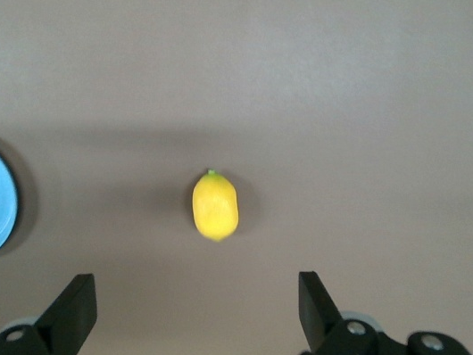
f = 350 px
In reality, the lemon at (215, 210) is 0.055m wide.
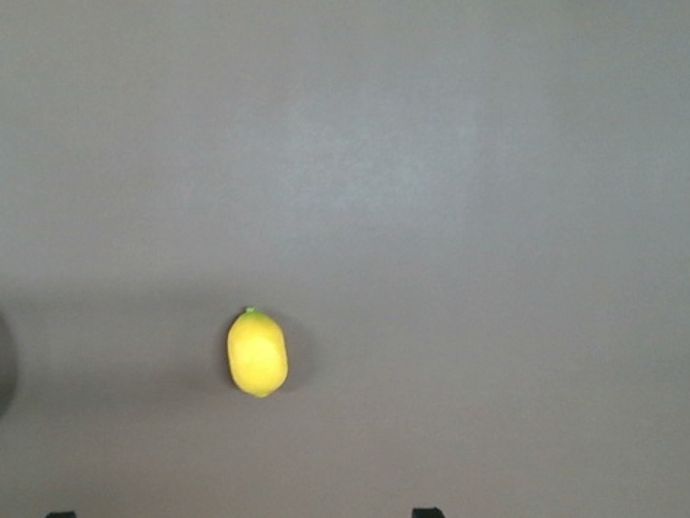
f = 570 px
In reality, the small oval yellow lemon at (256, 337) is 0.059m wide.
